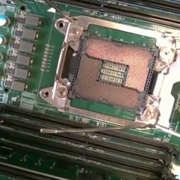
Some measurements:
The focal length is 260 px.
- need width of the bare processor socket @ <110, 73>
Answer in a sentence.
- The bare processor socket @ <110, 73> is roughly 57mm across.
